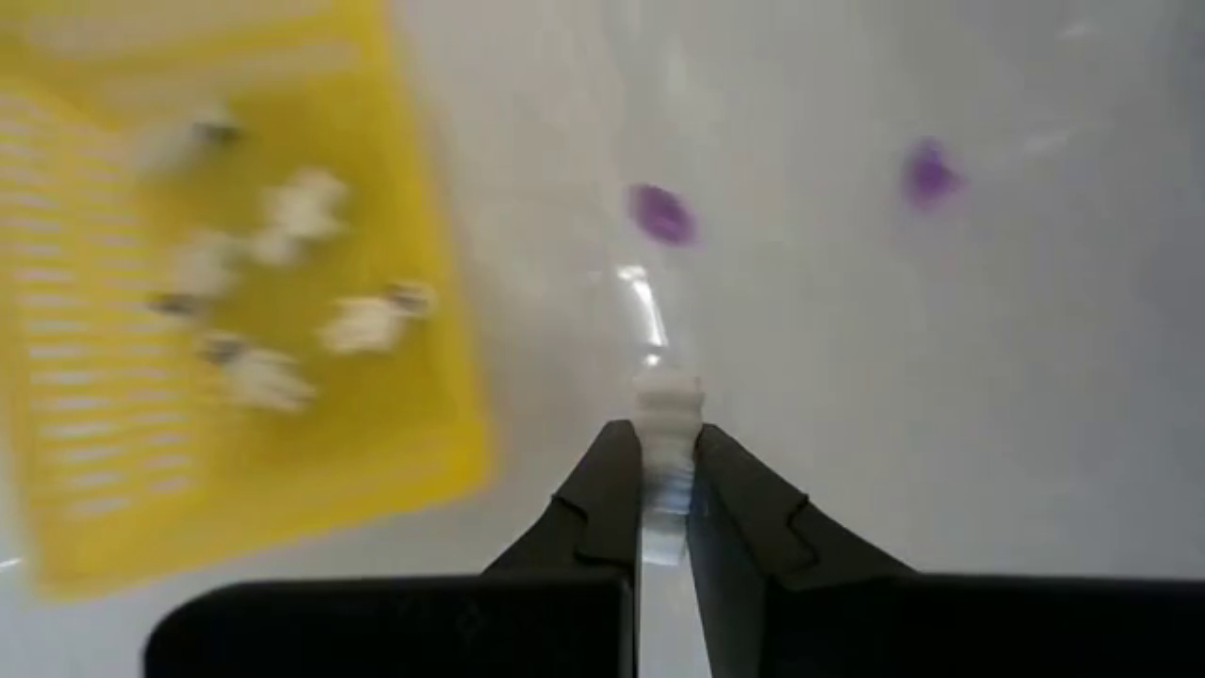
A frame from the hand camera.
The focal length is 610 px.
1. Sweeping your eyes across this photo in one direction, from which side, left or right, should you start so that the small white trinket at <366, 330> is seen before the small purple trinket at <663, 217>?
left
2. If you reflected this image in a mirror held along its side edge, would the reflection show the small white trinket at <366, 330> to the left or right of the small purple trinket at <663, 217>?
right
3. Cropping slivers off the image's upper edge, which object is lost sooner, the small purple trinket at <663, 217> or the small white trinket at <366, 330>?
the small purple trinket
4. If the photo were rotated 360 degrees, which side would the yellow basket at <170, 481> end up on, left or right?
left
